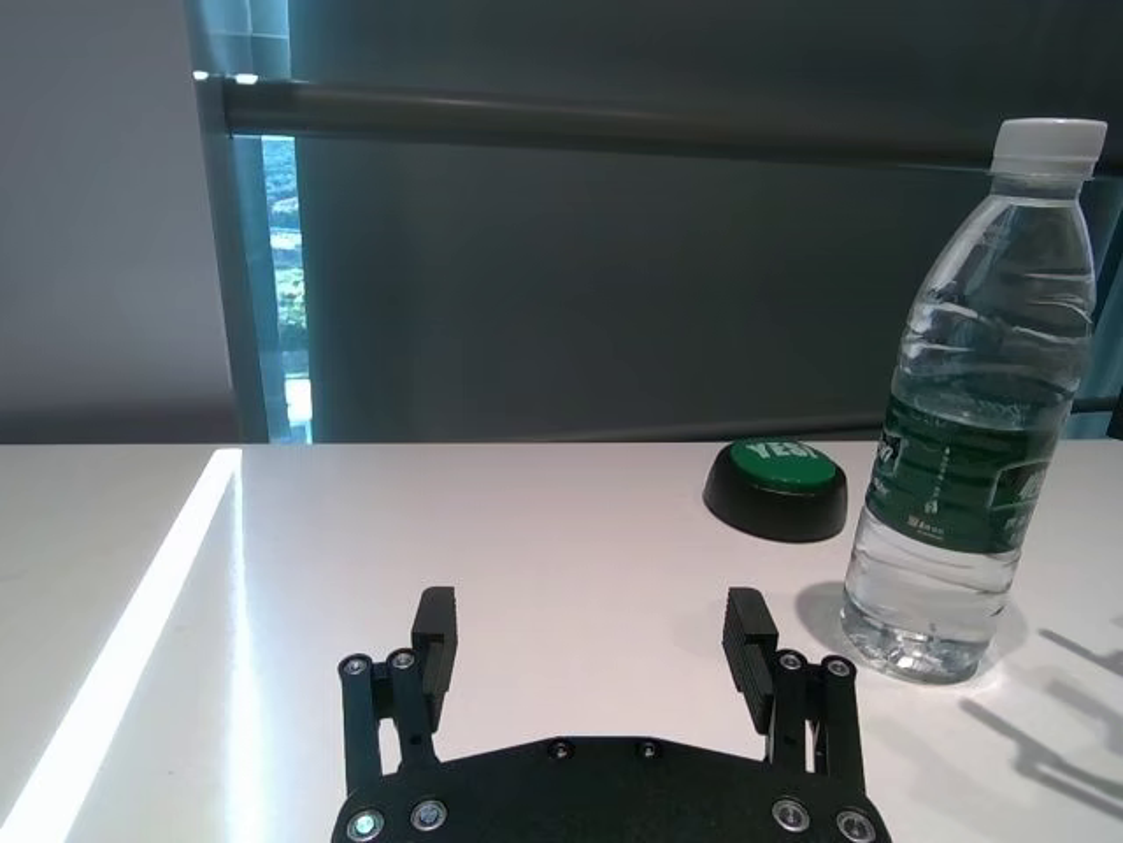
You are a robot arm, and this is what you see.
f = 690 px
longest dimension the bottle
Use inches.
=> 8.9 inches
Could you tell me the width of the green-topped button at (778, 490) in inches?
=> 3.2 inches
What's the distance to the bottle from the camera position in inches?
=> 9.7 inches
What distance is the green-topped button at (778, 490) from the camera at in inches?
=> 15.6 inches
